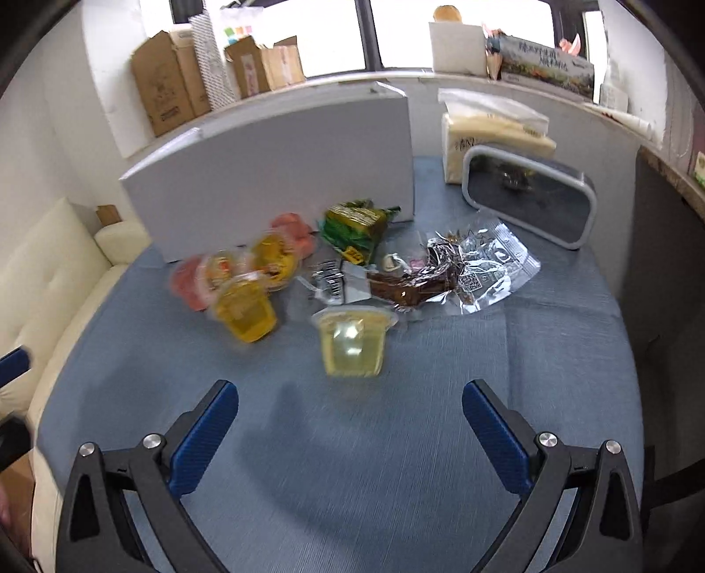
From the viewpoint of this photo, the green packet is 202 millimeters away.
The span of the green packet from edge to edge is 48 millimeters.
